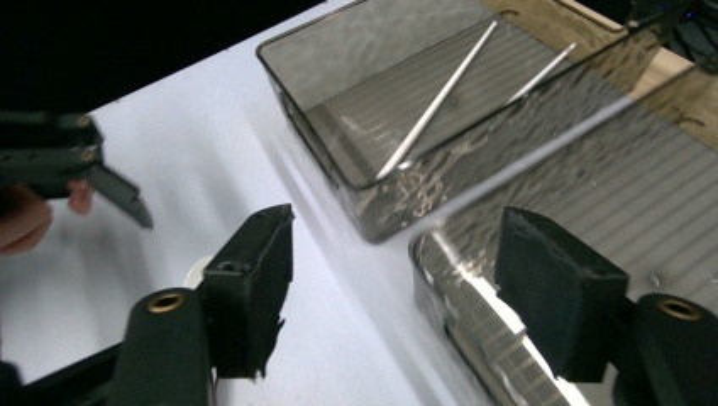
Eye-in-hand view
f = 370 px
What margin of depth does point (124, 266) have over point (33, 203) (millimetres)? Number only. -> 63
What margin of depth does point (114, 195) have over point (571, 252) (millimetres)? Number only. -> 124
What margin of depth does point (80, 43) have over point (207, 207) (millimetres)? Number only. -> 120
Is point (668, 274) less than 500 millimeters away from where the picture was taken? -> Yep.
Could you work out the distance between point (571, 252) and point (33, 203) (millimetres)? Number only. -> 281
